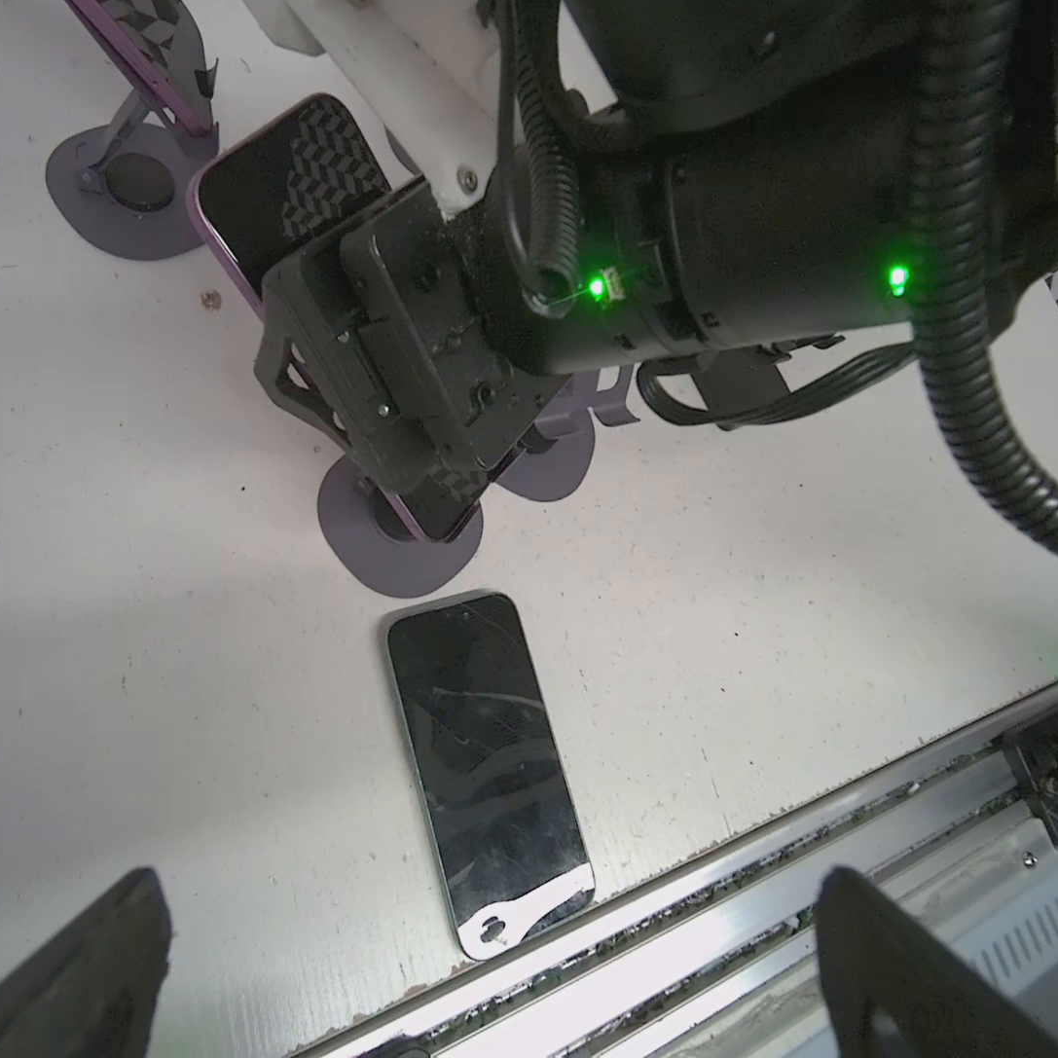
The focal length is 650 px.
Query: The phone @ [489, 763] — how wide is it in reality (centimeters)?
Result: 6.9
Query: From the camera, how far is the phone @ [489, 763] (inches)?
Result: 12.3
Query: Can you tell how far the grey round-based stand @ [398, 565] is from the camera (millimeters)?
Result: 335
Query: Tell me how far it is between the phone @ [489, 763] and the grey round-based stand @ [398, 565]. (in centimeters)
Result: 10.0
